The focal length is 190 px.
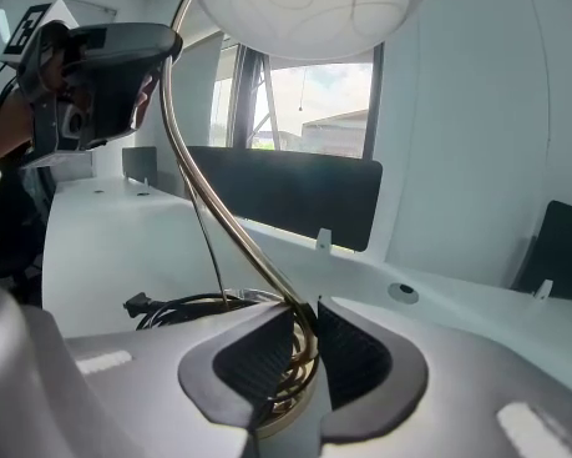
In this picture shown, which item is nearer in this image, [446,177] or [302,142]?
[446,177]

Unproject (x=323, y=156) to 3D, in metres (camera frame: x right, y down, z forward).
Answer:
(0.091, -0.181, 0.441)

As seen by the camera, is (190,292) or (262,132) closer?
(190,292)

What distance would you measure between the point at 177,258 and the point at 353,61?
38.35 inches

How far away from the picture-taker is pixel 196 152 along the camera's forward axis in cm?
69.2

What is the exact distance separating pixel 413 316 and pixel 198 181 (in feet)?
1.23

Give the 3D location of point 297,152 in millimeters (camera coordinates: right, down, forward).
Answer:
(27, -203, 476)

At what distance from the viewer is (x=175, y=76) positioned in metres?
0.97

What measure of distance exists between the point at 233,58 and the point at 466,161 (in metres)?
1.20

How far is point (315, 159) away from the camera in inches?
17.83

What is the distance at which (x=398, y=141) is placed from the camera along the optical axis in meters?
0.40

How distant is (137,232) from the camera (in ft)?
1.61

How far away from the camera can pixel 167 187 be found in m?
1.20

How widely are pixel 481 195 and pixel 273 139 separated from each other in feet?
2.90

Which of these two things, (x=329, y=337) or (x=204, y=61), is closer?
(x=329, y=337)

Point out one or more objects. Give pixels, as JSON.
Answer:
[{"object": "black cord", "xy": [183, 305]}]

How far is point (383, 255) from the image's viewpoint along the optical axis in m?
0.50

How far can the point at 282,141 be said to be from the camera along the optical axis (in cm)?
87.1
